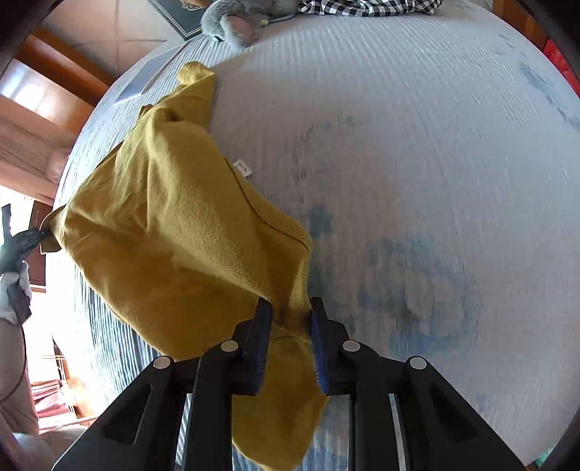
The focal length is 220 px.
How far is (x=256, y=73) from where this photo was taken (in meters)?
0.189

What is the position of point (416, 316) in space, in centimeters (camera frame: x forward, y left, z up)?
(11.1, -7.5, -4.1)

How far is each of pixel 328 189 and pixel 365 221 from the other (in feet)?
0.106

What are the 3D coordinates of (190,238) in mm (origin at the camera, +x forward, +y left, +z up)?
(127, 59, 4)

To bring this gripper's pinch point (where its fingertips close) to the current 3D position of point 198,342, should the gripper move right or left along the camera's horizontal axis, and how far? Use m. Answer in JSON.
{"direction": "left", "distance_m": 0.058}

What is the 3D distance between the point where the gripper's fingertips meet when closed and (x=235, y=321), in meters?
0.035

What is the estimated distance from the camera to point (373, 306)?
0.120m

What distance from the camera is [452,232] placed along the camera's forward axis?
4.38 inches

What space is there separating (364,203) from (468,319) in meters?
0.101

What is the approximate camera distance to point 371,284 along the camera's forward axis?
0.403 ft

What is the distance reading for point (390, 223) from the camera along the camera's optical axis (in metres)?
0.125

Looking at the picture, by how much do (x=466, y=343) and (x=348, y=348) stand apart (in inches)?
3.68

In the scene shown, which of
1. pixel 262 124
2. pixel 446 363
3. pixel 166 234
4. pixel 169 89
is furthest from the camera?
pixel 169 89

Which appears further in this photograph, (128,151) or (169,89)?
(169,89)

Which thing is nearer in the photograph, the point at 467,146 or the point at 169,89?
the point at 467,146

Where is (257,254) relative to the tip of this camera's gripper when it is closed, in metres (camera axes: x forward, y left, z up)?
(-0.008, 0.018, 0.032)

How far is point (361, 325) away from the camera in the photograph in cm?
12.0

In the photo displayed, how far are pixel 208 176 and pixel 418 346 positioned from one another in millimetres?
163

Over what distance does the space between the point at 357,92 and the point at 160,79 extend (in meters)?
0.366

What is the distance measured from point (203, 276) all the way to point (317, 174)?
102 millimetres

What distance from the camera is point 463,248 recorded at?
0.107 m

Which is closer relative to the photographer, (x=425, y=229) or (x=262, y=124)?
(x=425, y=229)

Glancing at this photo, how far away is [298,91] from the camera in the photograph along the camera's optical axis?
16.5 cm

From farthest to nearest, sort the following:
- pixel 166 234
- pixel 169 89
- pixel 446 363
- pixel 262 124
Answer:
pixel 169 89, pixel 262 124, pixel 166 234, pixel 446 363

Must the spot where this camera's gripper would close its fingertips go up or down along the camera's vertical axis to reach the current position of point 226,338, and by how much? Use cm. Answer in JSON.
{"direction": "down", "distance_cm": 2.0}

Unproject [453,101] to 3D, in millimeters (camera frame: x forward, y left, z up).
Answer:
(120, -141, 124)

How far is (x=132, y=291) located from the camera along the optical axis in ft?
0.452
